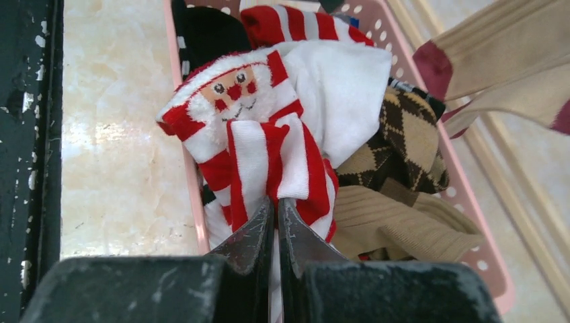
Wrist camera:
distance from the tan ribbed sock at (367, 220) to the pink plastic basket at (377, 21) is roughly 20.7 cm
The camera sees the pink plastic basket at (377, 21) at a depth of 29.2 cm.
